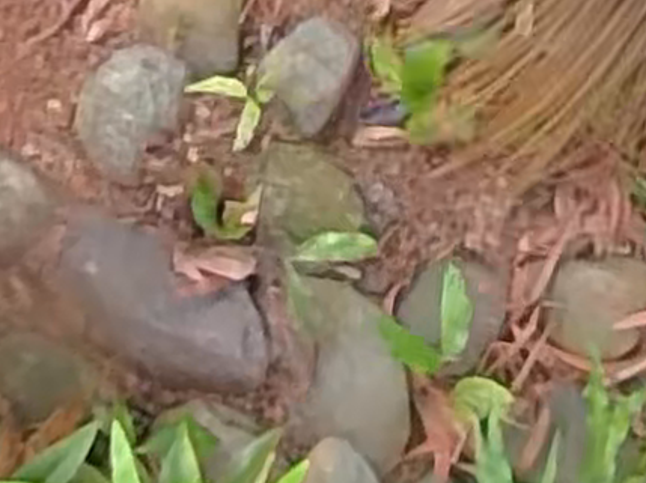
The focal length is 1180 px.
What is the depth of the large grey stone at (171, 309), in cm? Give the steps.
Opposite edges: (57, 244), (266, 375)
Actual span ≈ 17.6 cm
Span in the image = √((266 - 57)² + (375 - 244)²) = 247 px
Depth = focal length · actual span / span in the image = 1180 · 17.6 / 247 = 84.1 cm
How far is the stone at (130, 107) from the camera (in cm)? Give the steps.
Opposite edges: (171, 54), (88, 161)
Actual span ≈ 10.3 cm
Span in the image = √((171 - 88)² + (161 - 54)²) = 135 px
Depth = focal length · actual span / span in the image = 1180 · 10.3 / 135 = 90.0 cm
